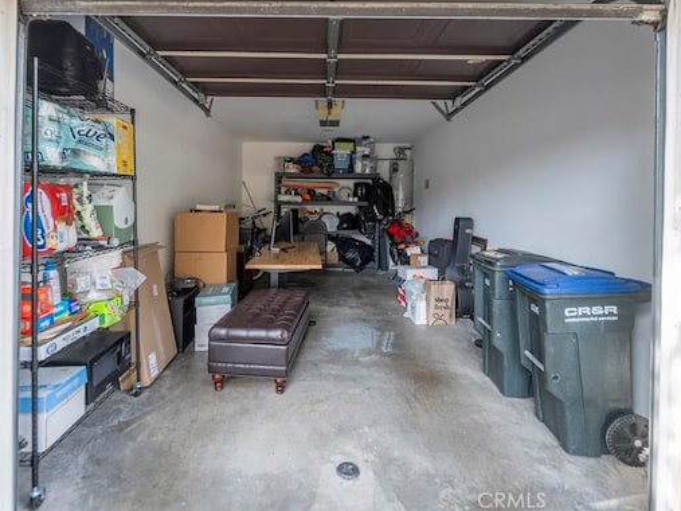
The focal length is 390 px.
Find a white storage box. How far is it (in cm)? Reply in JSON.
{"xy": [51, 402], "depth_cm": 149.0}
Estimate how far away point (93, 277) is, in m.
1.73
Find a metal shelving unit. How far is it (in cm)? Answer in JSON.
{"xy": [71, 256], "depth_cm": 162.7}
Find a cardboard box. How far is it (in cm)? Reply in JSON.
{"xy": [151, 318], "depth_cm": 224.4}
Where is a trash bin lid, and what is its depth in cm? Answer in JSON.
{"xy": [571, 280], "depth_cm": 165.1}
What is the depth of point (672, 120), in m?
1.06
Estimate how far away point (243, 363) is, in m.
2.04
